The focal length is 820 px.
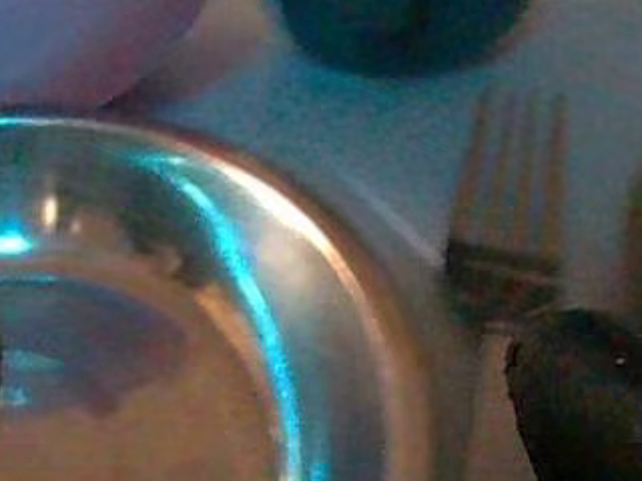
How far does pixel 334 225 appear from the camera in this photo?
0.449 feet

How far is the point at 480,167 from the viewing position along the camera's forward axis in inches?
7.42

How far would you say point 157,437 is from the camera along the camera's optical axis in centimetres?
13.3

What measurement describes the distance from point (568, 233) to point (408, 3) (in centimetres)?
6.7

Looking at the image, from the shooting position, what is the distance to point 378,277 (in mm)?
129

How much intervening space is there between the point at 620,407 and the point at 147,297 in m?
0.099

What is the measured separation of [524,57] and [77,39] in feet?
0.407

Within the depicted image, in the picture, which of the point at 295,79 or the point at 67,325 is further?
the point at 295,79

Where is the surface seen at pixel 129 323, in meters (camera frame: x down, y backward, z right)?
(0.016, -0.152, -0.037)

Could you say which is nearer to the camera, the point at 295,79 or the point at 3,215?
the point at 3,215

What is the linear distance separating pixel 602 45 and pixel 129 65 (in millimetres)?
132

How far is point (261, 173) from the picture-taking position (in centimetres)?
14.6

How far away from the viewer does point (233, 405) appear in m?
0.136

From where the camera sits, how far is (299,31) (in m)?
0.219

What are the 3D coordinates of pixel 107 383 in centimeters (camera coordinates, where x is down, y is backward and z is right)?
(2.6, -14.3, -3.9)

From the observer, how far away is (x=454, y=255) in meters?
0.165

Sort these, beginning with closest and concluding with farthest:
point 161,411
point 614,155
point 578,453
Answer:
point 578,453 → point 161,411 → point 614,155

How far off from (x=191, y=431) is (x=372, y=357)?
0.036 m

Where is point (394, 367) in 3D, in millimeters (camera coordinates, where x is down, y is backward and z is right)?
(18, -115, 10)

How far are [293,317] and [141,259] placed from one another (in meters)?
0.038

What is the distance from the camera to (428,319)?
0.504ft

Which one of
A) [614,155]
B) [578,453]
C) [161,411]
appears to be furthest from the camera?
[614,155]

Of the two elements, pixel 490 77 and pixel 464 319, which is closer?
pixel 464 319
